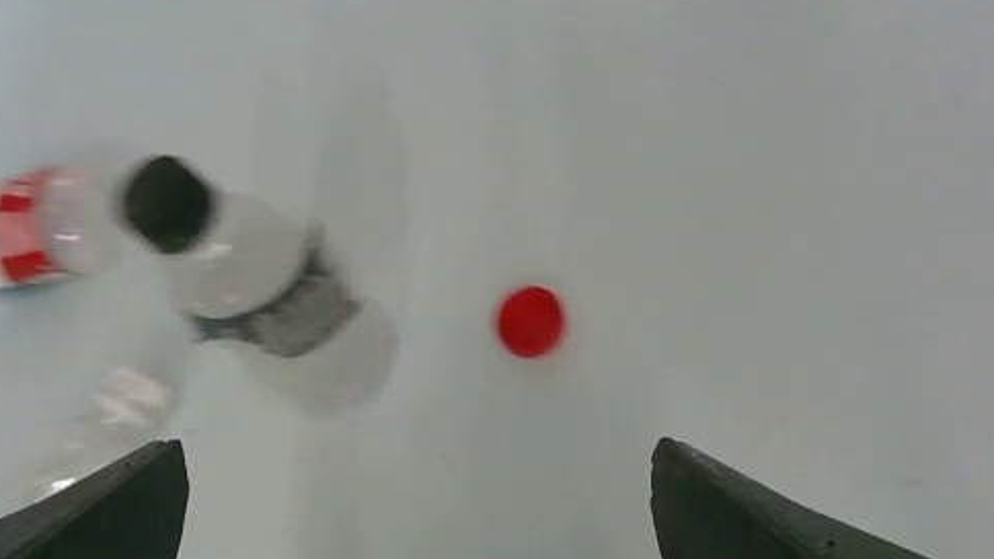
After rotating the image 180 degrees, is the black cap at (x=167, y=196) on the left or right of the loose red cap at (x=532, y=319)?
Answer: right
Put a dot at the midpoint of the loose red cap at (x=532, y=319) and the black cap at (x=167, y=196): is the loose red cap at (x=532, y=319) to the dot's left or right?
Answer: right
